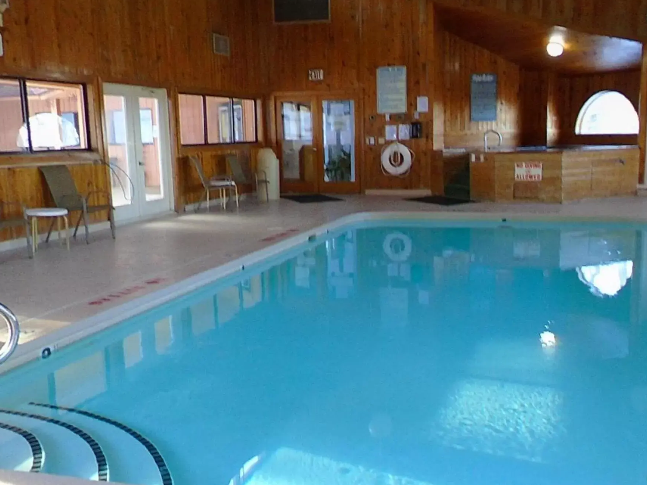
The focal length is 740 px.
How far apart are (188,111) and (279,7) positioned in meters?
2.66

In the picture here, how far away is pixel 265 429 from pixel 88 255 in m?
4.13

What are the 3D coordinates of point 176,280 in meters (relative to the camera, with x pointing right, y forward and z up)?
(-1.13, 5.74, -0.30)

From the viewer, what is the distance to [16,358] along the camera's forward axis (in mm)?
4022

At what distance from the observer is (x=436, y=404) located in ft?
12.1

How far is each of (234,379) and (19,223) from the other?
150 inches

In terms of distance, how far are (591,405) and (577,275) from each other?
10.1 feet

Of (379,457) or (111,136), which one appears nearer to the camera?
(379,457)

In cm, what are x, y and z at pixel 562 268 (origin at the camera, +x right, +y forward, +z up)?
(225, 686, -24)

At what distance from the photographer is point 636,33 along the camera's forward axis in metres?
10.5

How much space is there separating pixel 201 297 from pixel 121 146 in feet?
13.5

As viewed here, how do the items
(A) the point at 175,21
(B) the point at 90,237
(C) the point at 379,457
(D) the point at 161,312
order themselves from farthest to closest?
(A) the point at 175,21, (B) the point at 90,237, (D) the point at 161,312, (C) the point at 379,457

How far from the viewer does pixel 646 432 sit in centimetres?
331

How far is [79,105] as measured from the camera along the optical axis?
8.42m

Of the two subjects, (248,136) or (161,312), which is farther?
(248,136)

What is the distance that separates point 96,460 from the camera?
313cm

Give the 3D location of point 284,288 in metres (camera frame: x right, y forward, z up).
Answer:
(-0.33, 6.30, -0.39)

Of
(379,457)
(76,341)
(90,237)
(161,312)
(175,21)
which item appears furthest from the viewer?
(175,21)

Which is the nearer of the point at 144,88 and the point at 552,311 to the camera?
the point at 552,311

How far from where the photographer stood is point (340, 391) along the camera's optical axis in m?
3.94

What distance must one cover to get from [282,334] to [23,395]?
5.60ft

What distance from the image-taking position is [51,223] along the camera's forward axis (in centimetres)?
794

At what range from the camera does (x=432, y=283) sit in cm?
641
